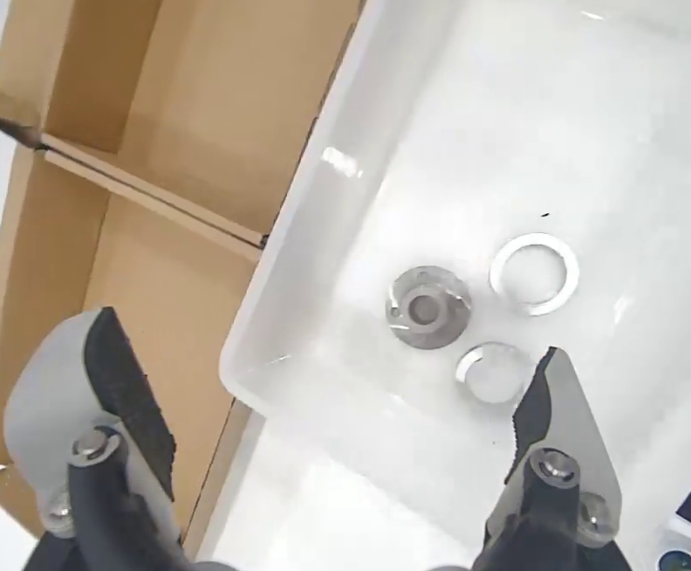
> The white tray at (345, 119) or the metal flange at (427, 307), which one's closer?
The white tray
